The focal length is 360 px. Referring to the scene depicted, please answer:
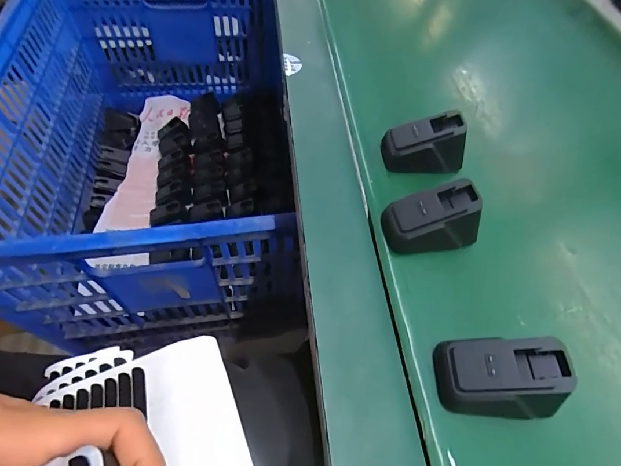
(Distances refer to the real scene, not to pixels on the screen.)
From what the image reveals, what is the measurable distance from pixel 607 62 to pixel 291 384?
748 mm

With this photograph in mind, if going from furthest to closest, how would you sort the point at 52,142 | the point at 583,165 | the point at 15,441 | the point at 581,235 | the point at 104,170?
the point at 581,235 → the point at 583,165 → the point at 104,170 → the point at 52,142 → the point at 15,441

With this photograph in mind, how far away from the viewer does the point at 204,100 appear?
888 mm

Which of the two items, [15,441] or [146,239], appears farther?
[146,239]

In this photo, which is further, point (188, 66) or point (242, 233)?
point (188, 66)

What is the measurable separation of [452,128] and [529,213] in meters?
0.974

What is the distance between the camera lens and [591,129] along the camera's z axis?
81.5cm

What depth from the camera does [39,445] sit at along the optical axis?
13.9cm

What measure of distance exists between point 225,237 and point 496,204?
1026 millimetres

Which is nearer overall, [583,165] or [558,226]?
[583,165]

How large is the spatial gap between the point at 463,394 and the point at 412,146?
191 millimetres

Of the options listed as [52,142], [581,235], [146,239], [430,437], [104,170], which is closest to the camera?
[430,437]

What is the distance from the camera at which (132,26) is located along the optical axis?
840 mm

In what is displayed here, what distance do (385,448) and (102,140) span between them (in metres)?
0.866

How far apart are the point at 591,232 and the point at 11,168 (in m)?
1.299

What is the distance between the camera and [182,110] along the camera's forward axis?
0.869 m

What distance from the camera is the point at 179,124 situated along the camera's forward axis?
78.6cm

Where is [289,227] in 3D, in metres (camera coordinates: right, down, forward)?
(-0.022, -0.006, 0.390)

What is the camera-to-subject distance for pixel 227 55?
983mm

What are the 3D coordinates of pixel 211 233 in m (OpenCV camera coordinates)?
(-0.104, 0.001, 0.380)

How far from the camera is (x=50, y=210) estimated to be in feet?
2.031

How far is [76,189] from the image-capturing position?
71.2 centimetres

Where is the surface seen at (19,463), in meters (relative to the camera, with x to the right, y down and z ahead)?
(-0.108, 0.086, 0.136)
